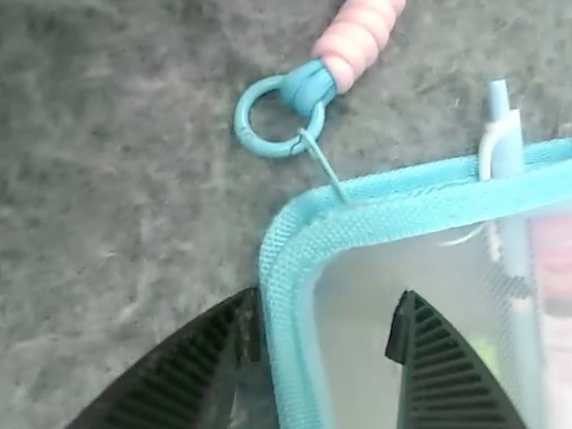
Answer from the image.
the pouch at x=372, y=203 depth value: 0.130 metres.
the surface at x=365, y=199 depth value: 0.138 metres.
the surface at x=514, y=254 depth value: 0.160 metres.
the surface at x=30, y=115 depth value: 0.112 metres.
